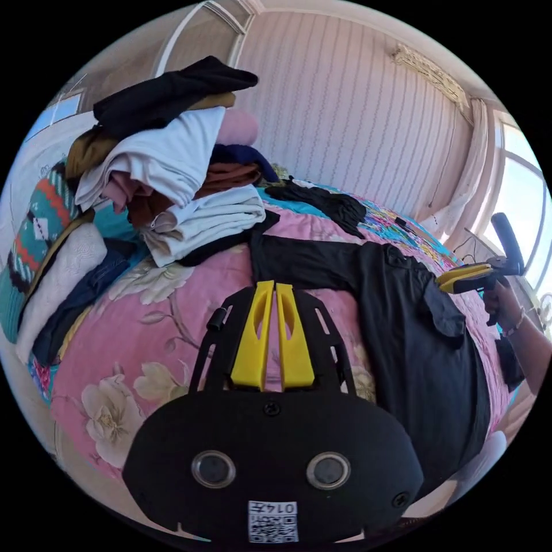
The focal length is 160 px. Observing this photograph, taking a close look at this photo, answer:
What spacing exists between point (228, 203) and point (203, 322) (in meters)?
0.280

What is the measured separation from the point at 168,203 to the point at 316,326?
0.293 m

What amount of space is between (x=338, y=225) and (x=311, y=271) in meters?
0.397

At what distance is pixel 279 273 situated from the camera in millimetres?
309

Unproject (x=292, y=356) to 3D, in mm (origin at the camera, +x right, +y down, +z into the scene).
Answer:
(6, 34, 70)

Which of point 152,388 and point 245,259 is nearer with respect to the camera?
point 152,388

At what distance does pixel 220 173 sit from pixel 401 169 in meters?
2.047

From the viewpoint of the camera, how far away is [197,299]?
23.5 centimetres

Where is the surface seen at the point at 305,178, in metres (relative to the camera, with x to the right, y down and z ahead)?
(0.296, -1.119, 1.532)

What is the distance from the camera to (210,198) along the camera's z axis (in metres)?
0.307

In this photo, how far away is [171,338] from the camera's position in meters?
0.174

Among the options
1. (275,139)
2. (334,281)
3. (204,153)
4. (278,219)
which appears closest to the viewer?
(204,153)

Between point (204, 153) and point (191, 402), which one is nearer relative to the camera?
point (191, 402)

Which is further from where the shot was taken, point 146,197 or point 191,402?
point 146,197

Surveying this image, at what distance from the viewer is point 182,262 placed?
0.964ft

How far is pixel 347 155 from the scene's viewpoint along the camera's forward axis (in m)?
1.286

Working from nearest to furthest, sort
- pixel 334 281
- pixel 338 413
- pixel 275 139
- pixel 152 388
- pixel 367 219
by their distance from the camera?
pixel 338 413, pixel 152 388, pixel 334 281, pixel 367 219, pixel 275 139

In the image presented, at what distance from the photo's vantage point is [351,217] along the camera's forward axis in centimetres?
68.8

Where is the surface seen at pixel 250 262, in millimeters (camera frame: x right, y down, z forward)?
(-57, -40, 326)

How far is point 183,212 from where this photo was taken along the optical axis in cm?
24.4

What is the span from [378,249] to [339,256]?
16.3 centimetres

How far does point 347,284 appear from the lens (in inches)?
12.31

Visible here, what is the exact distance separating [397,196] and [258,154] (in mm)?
1968
